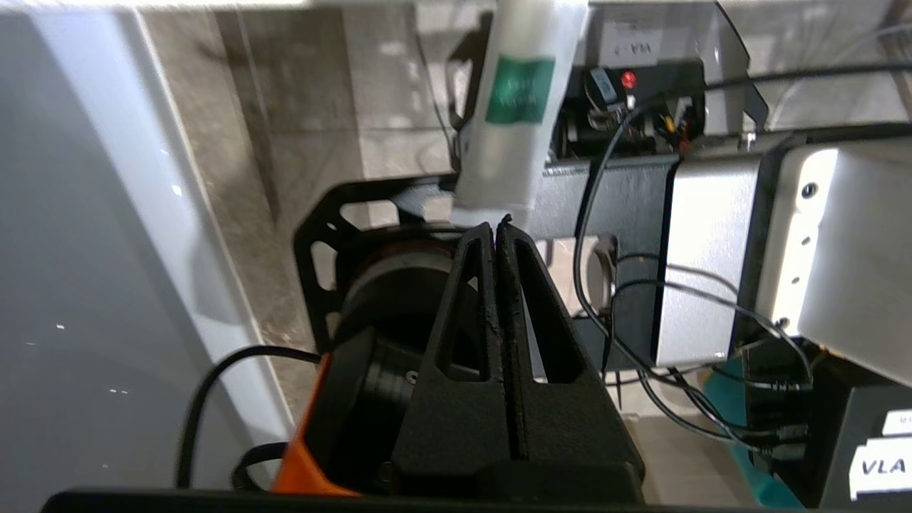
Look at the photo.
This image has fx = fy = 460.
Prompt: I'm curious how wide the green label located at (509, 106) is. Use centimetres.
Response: 2.4 cm

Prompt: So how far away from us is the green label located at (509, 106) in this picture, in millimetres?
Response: About 195 mm.

